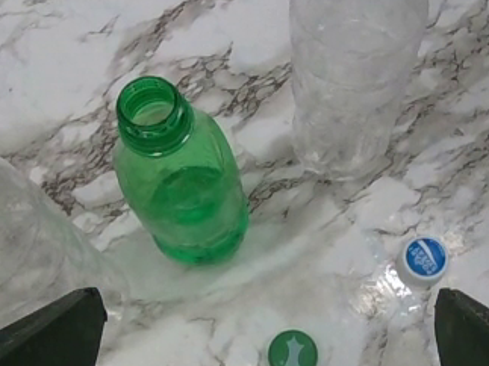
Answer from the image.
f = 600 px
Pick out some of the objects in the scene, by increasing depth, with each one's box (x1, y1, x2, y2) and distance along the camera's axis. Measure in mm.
green plastic bottle: [114, 77, 248, 265]; 261 mm
blue bottle cap: [397, 236, 448, 286]; 364 mm

